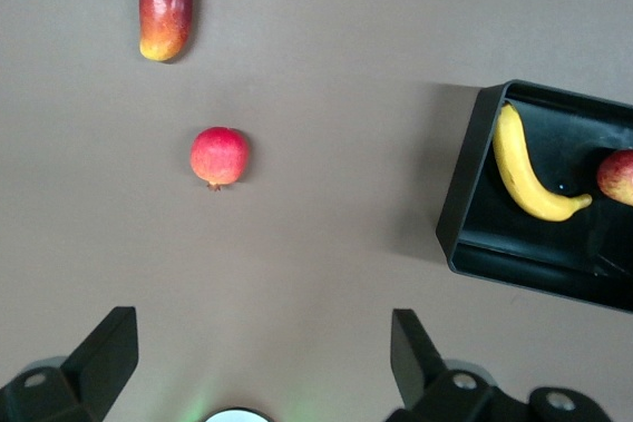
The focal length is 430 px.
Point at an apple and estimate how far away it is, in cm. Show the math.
Location: (620, 172)
Endpoints: (620, 149), (620, 202)
Size in pixels = 202 - 149 = 53 px
Actual size: about 6.7 cm
Distance from the camera = focal length * actual size / size in pixels = 430 * 6.7 / 53 = 54.4 cm
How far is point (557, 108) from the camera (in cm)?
58.2
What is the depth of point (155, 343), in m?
0.697
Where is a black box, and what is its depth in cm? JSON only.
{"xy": [585, 257], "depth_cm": 61.9}
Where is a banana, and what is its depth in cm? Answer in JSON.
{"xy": [538, 202], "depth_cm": 54.6}
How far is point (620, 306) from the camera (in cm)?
53.5
